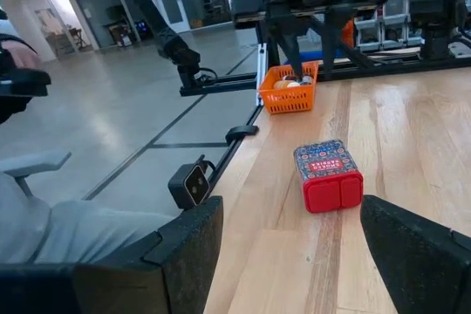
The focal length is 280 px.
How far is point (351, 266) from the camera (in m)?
0.27
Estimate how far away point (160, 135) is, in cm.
266.5
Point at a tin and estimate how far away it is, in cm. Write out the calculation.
Pixel: (329, 175)
Opposite edges: (302, 182), (358, 169)
Span in pixels = sqrt((358 - 302)**2 + (182 - 169)**2) = 57 px
Actual span ~ 6.4 cm
Depth = focal length * actual span / span in pixels = 280 * 6.4 / 57 = 31.4 cm
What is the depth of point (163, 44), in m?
0.72
